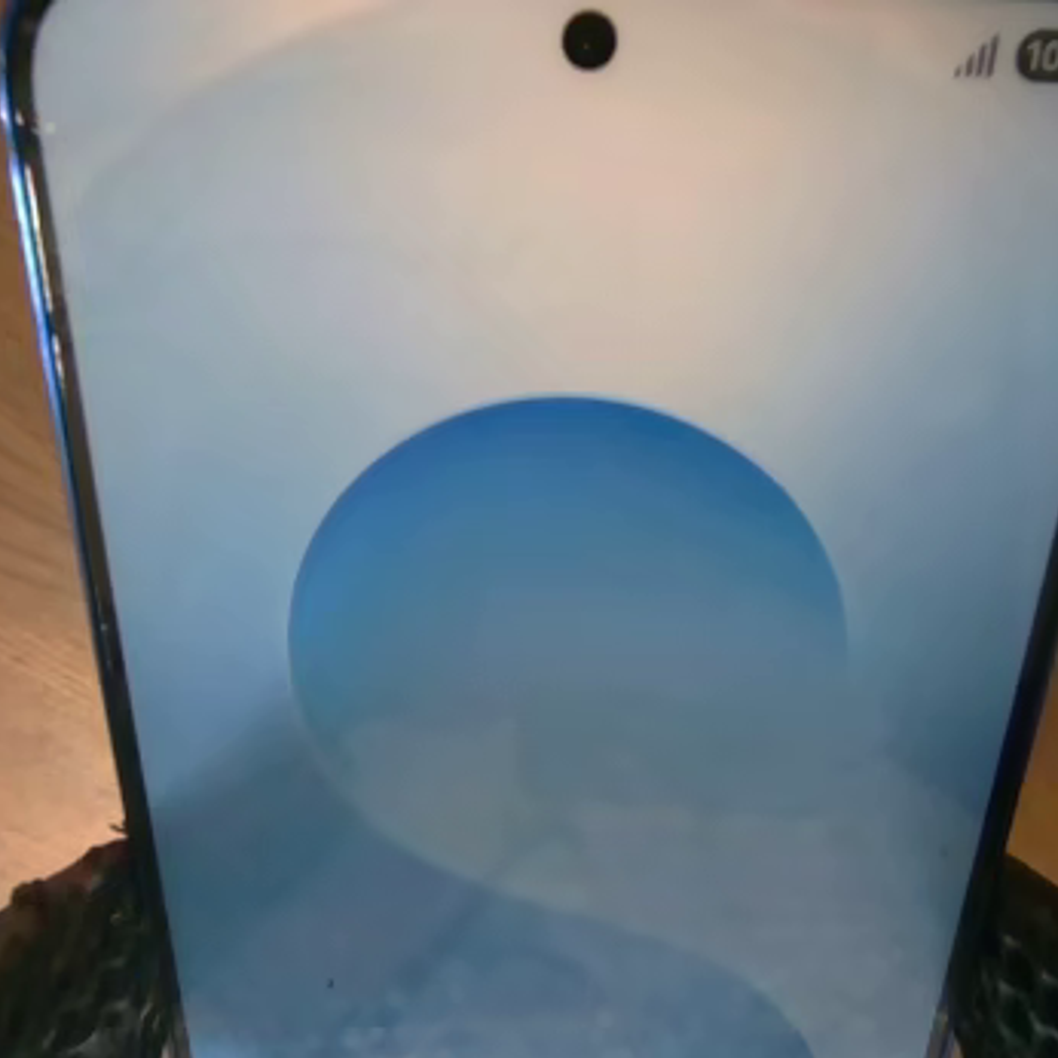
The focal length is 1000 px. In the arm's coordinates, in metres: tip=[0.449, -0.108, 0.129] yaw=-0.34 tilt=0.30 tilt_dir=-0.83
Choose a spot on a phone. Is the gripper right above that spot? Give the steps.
Phone: at (591, 310)
Where the gripper would land: (573, 903)
Offset right in the image ≈ 0.003 m
Offset up in the image ≈ 0.057 m
Image right, in the arm's axes = (cos(yaw), sin(yaw)) = (cos(-0.34), sin(-0.34)) = (0.943, -0.333)
Image up, in the arm's axes = (-sin(yaw), cos(yaw)) = (0.333, 0.943)
Move = offset right * image right + offset up * image up = 0.003 * (0.943, -0.333) + 0.057 * (0.333, 0.943) = (0.022, 0.053) m
New position = tip + move = (0.449, -0.108) + (0.022, 0.053) = (0.471, -0.055) m
Length of the move = sqrt(0.022^2 + 0.053^2) = 0.057 m
Lined up (within 0.02 m)? 0.057 >= 0.02, so no
